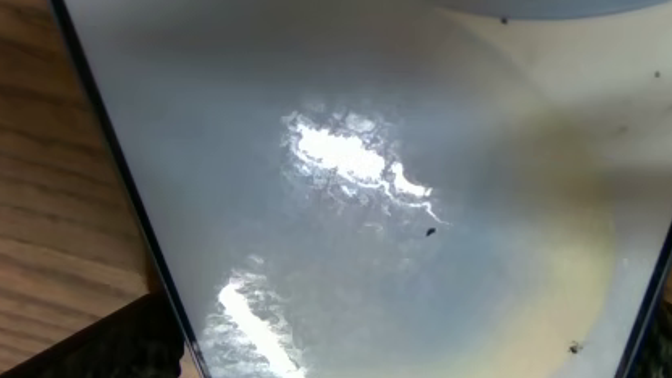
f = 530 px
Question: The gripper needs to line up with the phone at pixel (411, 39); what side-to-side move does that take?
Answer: 0.1 cm right.

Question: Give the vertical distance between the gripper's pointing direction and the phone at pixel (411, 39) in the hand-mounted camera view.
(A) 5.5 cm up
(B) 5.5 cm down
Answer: (A) 5.5 cm up

